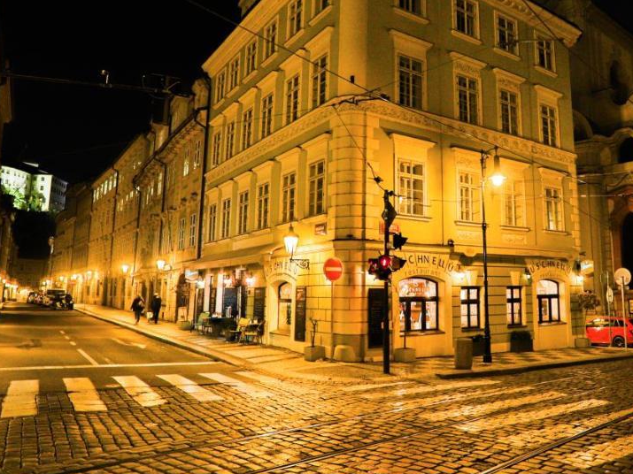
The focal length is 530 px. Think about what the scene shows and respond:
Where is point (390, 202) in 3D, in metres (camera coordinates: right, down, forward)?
(2.61, -1.19, 18.08)

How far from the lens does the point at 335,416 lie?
10.1 metres

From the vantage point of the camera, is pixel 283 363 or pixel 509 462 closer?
pixel 509 462

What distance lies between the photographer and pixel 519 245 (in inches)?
852

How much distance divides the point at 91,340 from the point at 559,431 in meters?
22.0

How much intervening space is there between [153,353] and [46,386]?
7.98m

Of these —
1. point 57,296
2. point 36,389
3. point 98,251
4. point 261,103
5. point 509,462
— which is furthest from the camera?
point 98,251

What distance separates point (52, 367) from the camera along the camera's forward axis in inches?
670

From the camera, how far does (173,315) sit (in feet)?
125

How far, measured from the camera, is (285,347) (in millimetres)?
21376

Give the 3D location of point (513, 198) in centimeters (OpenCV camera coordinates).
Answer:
(860, -168, 2201)

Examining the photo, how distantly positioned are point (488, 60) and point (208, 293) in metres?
19.0

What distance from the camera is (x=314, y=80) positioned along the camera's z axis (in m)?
21.0

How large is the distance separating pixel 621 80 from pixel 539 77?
54.4ft

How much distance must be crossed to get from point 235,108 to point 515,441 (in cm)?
2446

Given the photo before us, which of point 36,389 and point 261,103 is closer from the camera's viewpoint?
point 36,389

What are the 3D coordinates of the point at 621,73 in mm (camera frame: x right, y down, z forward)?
(22251, -12005, 35162)

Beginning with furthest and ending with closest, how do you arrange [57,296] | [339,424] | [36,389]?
[57,296], [36,389], [339,424]

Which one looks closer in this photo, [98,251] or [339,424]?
[339,424]

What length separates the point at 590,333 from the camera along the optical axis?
76.3 ft

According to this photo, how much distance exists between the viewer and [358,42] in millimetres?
18821

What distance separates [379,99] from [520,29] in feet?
34.7

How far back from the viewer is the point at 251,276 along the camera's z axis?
24.7m
